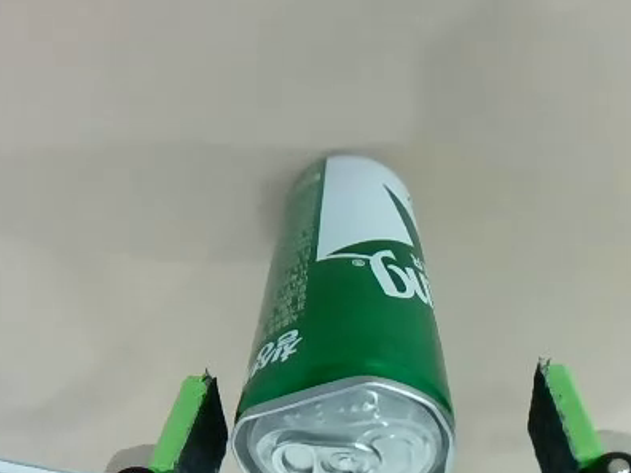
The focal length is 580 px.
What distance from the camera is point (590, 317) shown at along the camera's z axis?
24.7cm

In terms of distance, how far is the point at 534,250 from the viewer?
0.23 metres

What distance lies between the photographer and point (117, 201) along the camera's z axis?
0.23 metres

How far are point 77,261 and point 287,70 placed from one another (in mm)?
130

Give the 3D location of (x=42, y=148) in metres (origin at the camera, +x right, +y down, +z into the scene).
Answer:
(-0.114, -0.035, 0.222)

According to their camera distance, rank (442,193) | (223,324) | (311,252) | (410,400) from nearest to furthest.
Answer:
(410,400) < (311,252) < (442,193) < (223,324)

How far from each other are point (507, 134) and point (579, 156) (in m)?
0.03

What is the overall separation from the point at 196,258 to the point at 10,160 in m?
0.09

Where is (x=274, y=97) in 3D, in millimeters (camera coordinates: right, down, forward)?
(-15, -50, 207)

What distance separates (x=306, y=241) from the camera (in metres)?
0.16

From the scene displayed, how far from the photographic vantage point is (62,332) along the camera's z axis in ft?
0.88

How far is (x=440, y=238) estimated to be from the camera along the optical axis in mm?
231

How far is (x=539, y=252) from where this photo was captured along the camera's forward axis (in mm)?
231

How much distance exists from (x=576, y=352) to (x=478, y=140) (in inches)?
4.83

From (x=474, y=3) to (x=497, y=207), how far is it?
81mm

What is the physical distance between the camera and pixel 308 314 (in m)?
0.13

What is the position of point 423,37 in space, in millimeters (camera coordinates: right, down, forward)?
(37, -70, 192)

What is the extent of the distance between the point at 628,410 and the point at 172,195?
258 millimetres

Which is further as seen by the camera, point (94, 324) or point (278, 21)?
point (94, 324)

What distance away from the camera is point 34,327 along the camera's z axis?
270mm

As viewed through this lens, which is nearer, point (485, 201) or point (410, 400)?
point (410, 400)

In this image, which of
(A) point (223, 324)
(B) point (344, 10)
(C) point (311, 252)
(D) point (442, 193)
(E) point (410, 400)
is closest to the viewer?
(E) point (410, 400)

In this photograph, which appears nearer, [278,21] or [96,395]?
[278,21]
